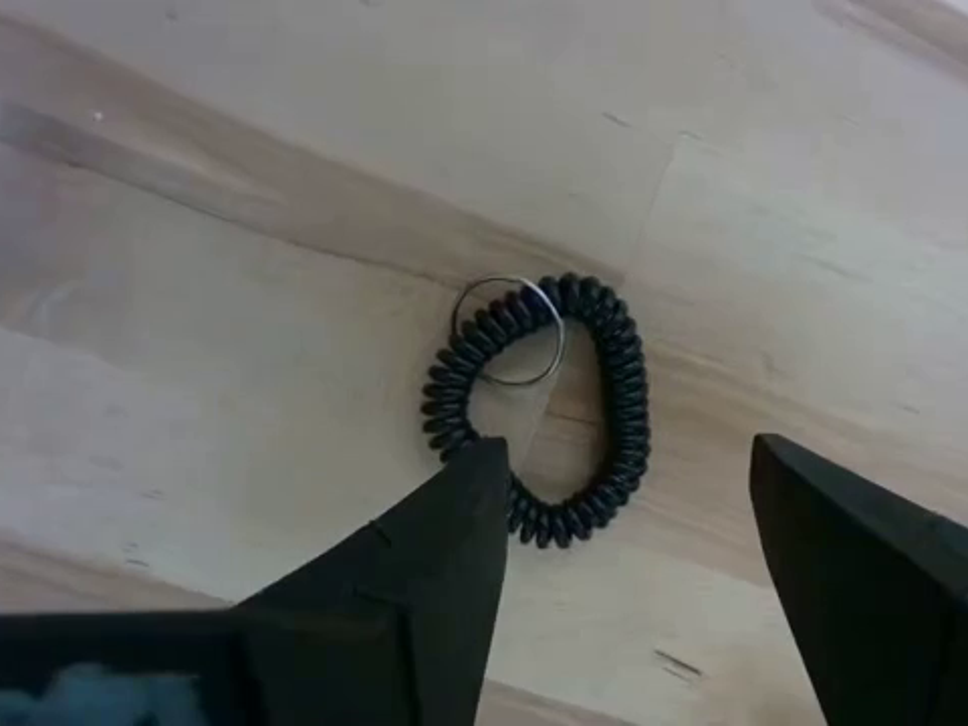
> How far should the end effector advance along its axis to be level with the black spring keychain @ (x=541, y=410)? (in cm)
3.5
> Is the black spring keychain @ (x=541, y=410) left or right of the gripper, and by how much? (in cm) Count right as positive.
-1.9
